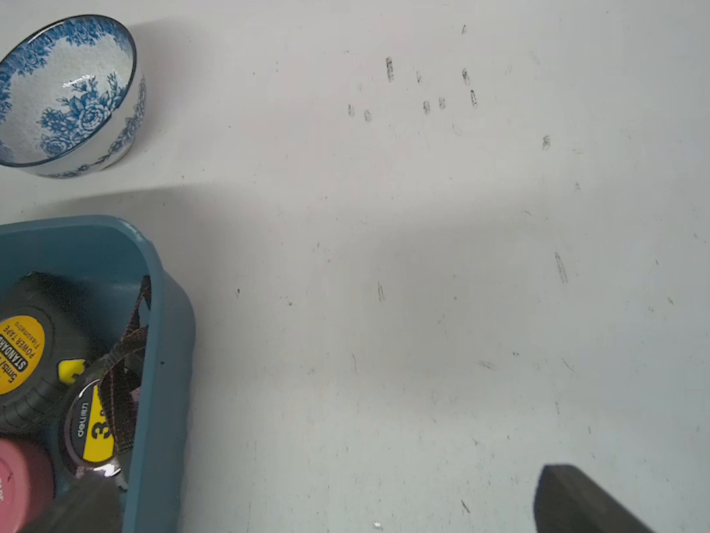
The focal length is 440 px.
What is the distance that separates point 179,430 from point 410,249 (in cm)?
15.8

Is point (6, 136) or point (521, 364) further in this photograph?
point (6, 136)

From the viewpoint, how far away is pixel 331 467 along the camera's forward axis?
226mm

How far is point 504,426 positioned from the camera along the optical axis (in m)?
0.23

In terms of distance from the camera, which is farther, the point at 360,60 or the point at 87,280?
the point at 360,60

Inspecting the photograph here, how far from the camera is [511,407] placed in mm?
232

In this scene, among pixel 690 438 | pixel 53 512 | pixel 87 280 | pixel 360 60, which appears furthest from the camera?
pixel 360 60

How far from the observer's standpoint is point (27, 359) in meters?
0.23

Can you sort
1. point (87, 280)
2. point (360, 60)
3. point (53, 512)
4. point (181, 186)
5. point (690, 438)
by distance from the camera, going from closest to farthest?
point (53, 512) → point (690, 438) → point (87, 280) → point (181, 186) → point (360, 60)

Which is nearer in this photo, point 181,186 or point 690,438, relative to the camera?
point 690,438

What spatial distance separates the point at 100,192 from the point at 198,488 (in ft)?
0.66

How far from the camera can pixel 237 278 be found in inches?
10.35

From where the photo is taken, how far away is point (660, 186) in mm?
269

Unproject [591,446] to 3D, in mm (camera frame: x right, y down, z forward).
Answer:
(106, 76, 226)

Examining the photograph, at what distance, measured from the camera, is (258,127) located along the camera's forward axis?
304 mm

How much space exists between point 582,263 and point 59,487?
1.015ft

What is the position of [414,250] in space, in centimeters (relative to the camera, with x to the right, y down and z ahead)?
(3.3, -1.0, 26.3)

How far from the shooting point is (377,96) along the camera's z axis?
306mm

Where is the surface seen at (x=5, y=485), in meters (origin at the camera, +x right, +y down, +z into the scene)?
(-0.188, 0.109, 0.217)

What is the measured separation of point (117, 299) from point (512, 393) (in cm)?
23.3

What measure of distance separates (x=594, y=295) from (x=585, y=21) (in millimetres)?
187

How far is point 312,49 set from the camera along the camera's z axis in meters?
0.33

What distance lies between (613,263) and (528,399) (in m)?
0.08
